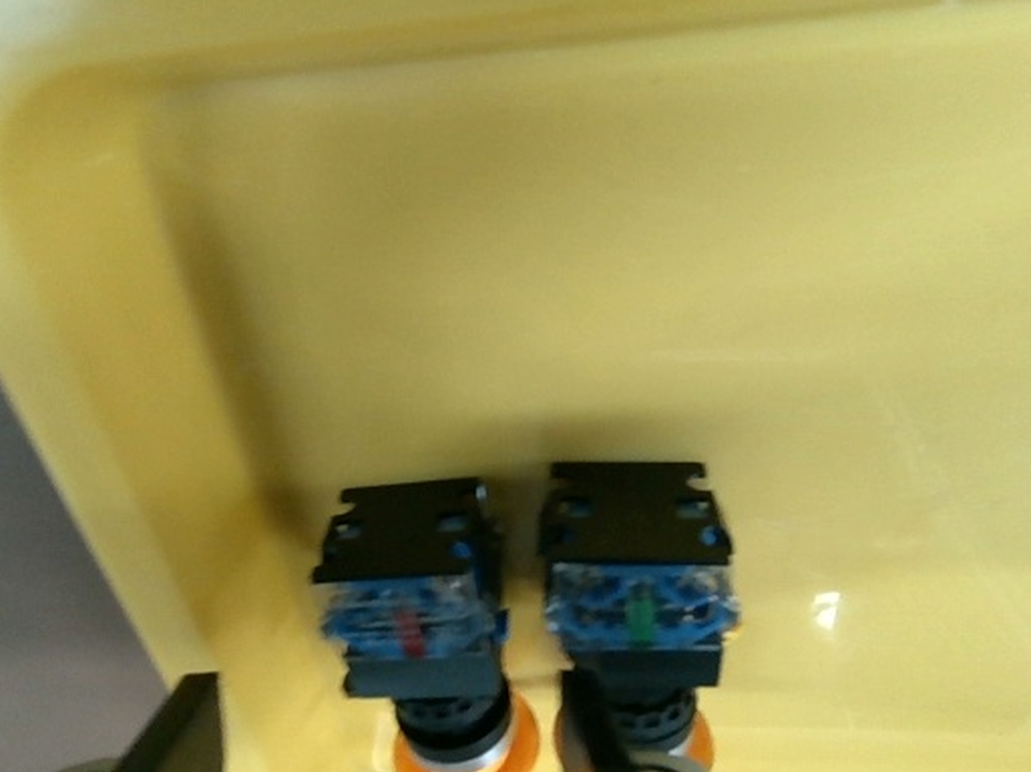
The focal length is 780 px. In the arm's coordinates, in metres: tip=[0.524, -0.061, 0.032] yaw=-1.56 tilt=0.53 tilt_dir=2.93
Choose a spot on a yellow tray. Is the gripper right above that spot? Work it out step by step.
Yellow tray: pixel (296, 218)
Spot straight below the gripper: (393, 681)
Gap right in the image ≈ -0.020 m
Gap up in the image ≈ 0.091 m
Image right, in the arm's axes = (cos(yaw), sin(yaw)) = (cos(-1.56), sin(-1.56)) = (0.011, -1.000)
Image up, in the arm's axes = (-sin(yaw), cos(yaw)) = (1.000, 0.011)
Move = gap right * image right + gap up * image up = -0.020 * (0.011, -1.000) + 0.091 * (1.000, 0.011) = (0.091, 0.021) m
Target = tip + move = (0.524, -0.061) + (0.091, 0.021) = (0.615, -0.040) m
Length of the move = sqrt(0.091^2 + 0.021^2) = 0.093 m
Lined up (within 0.02 m)? 0.093 >= 0.02, so no
